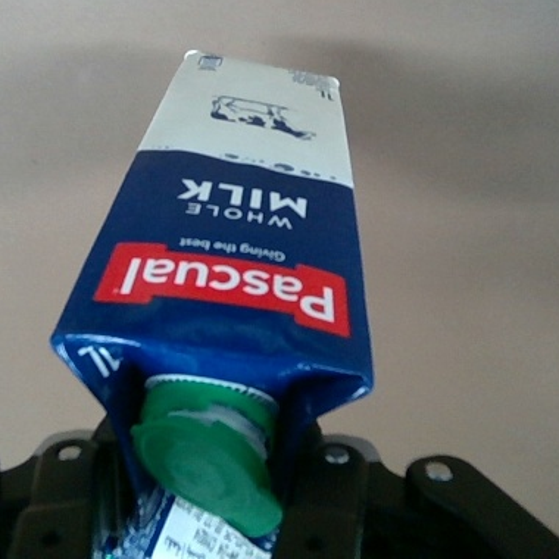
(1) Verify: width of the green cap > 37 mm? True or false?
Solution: false
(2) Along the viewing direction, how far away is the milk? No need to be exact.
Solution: Maybe 124 mm.
